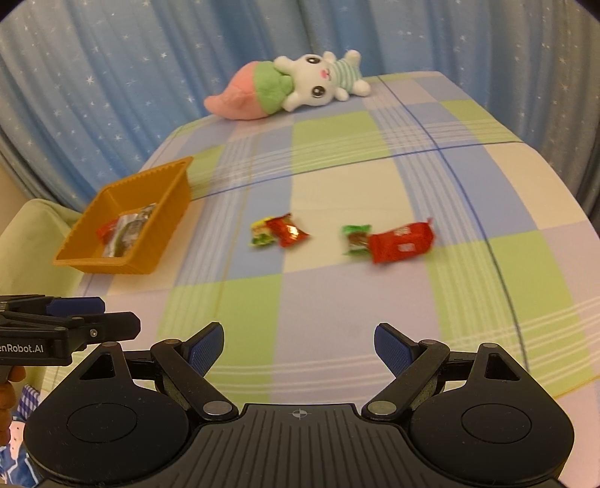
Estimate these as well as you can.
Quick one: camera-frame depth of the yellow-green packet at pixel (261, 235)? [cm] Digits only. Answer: 32.6
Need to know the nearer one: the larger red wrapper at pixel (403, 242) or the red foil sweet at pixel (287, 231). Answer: larger red wrapper
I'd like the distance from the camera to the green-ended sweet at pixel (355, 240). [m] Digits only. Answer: 0.280
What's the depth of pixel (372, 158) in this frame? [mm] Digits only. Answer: 379
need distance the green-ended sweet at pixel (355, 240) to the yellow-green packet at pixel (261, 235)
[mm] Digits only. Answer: 112
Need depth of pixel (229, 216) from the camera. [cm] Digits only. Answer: 38.8
